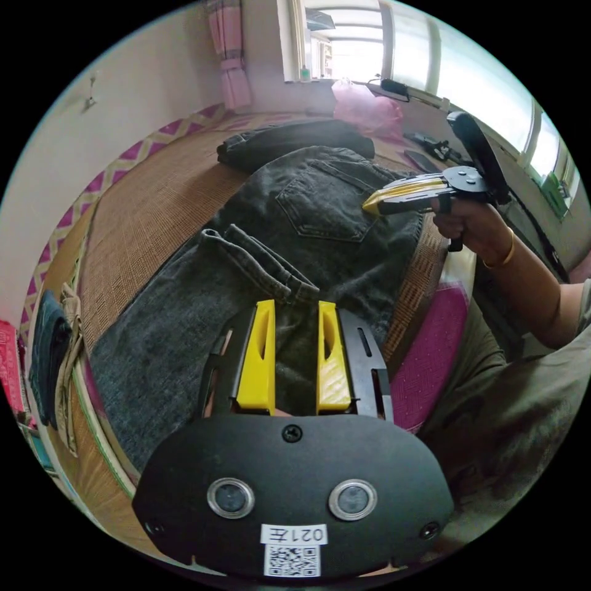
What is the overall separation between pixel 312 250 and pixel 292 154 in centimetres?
25.6

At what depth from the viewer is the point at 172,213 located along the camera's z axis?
0.360 m

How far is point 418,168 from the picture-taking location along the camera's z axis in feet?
1.404

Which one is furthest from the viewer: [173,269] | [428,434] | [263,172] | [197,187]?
[197,187]

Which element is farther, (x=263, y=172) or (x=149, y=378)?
(x=263, y=172)

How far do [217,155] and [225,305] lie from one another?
73.5cm

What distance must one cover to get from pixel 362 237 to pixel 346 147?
0.378 metres

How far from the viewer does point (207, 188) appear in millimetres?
392

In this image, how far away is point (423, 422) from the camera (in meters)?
0.166

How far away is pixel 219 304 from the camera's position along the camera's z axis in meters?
0.207

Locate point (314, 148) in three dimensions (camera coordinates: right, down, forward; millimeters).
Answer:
(37, -358, 313)

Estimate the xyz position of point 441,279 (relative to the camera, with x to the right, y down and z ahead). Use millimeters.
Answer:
(249, -39, 242)

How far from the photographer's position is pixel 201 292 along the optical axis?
213 mm

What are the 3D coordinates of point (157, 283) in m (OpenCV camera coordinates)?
(-0.221, -0.028, 0.221)

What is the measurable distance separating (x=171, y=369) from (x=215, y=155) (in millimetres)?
803

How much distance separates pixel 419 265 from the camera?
0.247m

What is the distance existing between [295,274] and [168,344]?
189mm

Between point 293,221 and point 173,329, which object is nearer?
point 173,329

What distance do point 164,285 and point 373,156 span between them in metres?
0.653

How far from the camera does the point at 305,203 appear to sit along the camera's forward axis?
25.7cm

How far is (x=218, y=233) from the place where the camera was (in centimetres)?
24.0

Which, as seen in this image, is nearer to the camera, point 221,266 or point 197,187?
point 221,266

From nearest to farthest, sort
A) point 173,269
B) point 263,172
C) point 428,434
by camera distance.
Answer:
point 428,434
point 173,269
point 263,172
